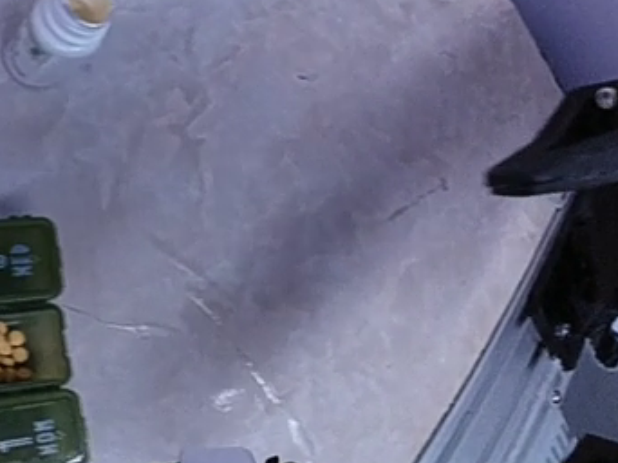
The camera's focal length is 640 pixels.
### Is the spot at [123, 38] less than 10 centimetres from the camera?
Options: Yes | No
No

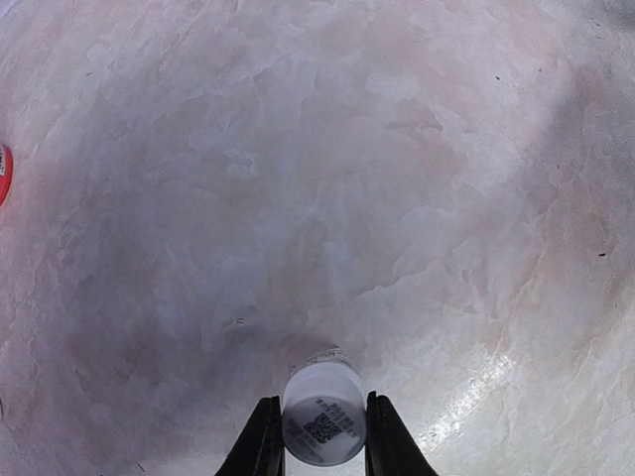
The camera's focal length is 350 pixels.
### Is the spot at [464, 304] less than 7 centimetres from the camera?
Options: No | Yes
No

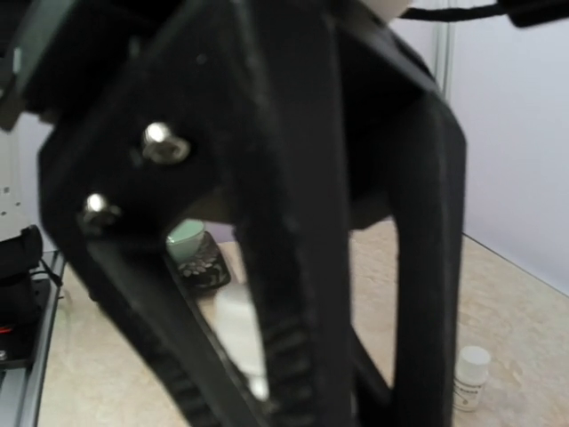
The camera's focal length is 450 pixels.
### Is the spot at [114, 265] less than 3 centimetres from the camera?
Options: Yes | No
No

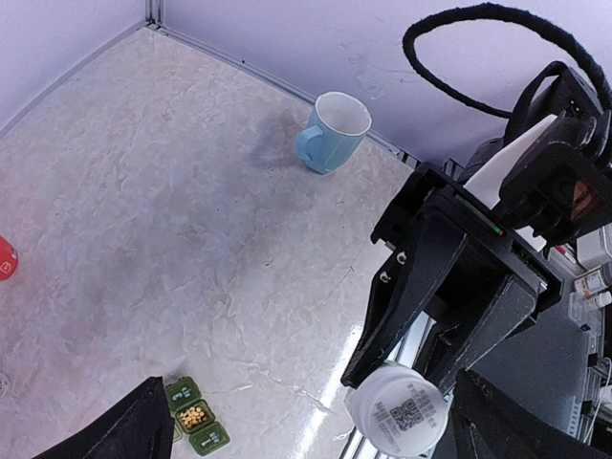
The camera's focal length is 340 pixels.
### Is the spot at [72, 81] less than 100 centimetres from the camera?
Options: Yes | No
Yes

